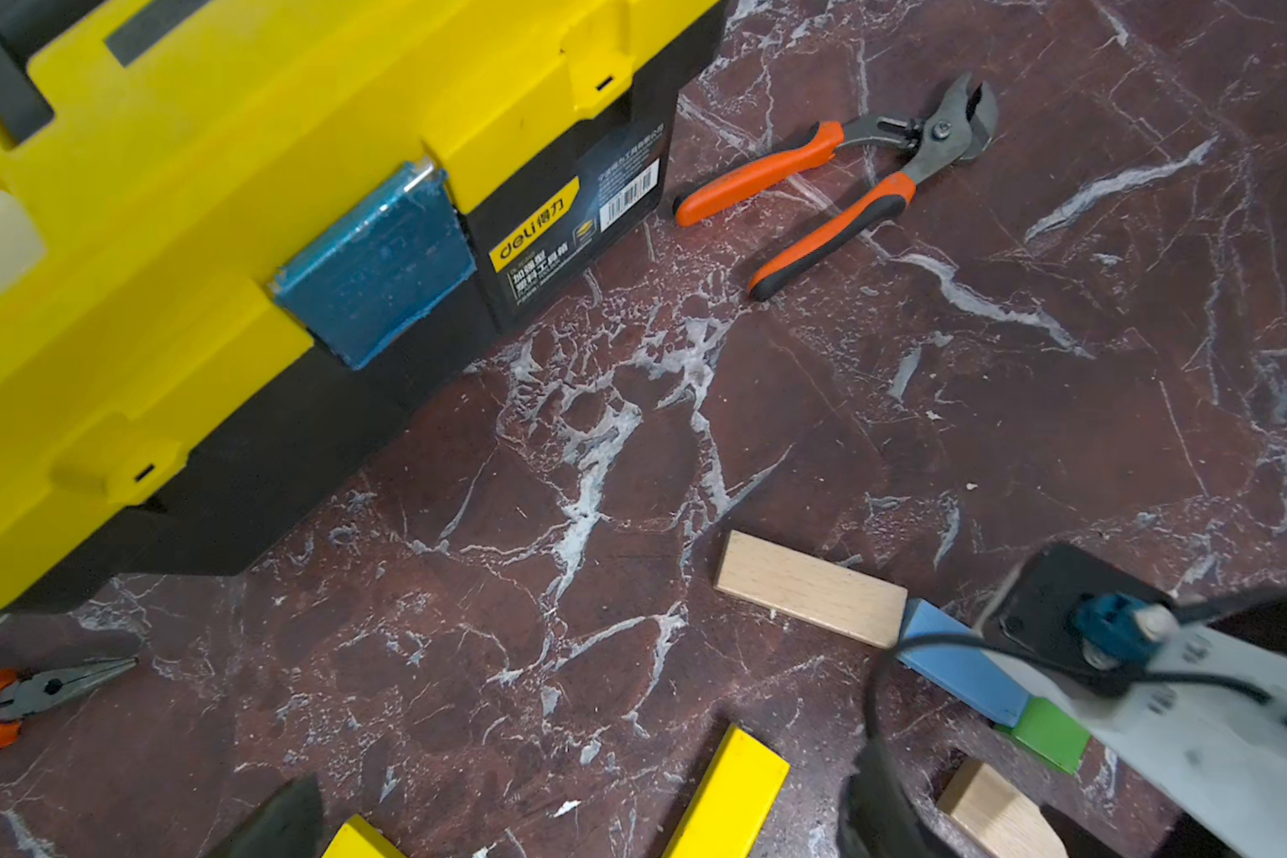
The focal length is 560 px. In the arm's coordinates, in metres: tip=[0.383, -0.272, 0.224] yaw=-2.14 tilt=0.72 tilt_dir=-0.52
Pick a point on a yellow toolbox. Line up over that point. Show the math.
Yellow toolbox: pixel (161, 223)
Where the gripper would land: (595, 688)
Gap right in the image ≈ -0.115 m
Gap up in the image ≈ 0.129 m
Image right, in the arm's axes = (cos(yaw), sin(yaw)) = (cos(-2.14), sin(-2.14)) = (-0.539, -0.842)
Image up, in the arm's axes = (-sin(yaw), cos(yaw)) = (0.842, -0.539)
Move = gap right × image right + gap up × image up = -0.115 × (-0.539, -0.842) + 0.129 × (0.842, -0.539) = (0.171, 0.027) m
Goal = tip + move = (0.383, -0.272) + (0.171, 0.027) = (0.554, -0.245) m
Distance to move = √(0.171² + 0.027²) = 0.173 m
Already lined up (within 0.02 m)? 0.173 ≥ 0.02, so no
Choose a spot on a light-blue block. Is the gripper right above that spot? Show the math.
Light-blue block: pixel (959, 669)
Where the gripper would land: (595, 688)
Gap right in the image ≈ 0.176 m
Gap up in the image ≈ 0.008 m
Image right, in the arm's axes = (cos(yaw), sin(yaw)) = (cos(-2.14), sin(-2.14)) = (-0.539, -0.842)
Image up, in the arm's axes = (-sin(yaw), cos(yaw)) = (0.842, -0.539)
Move = gap right × image right + gap up × image up = 0.176 × (-0.539, -0.842) + 0.008 × (0.842, -0.539) = (-0.088, -0.153) m
Goal = tip + move = (0.383, -0.272) + (-0.088, -0.153) = (0.295, -0.425) m
Distance to move = √((-0.088)² + (-0.153)²) = 0.177 m
Lined up (within 0.02 m)? 0.177 ≥ 0.02, so no
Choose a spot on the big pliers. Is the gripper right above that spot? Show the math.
Big pliers: pixel (943, 139)
Where the gripper would land: (595, 688)
Gap right in the image ≈ 0.209 m
Gap up in the image ≈ 0.287 m
Image right, in the arm's axes = (cos(yaw), sin(yaw)) = (cos(-2.14), sin(-2.14)) = (-0.539, -0.842)
Image up, in the arm's axes = (-sin(yaw), cos(yaw)) = (0.842, -0.539)
Move = gap right × image right + gap up × image up = 0.209 × (-0.539, -0.842) + 0.287 × (0.842, -0.539) = (0.129, -0.331) m
Goal = tip + move = (0.383, -0.272) + (0.129, -0.331) = (0.512, -0.603) m
Distance to move = √(0.129² + (-0.331)²) = 0.355 m
Lined up (within 0.02 m)? 0.355 ≥ 0.02, so no
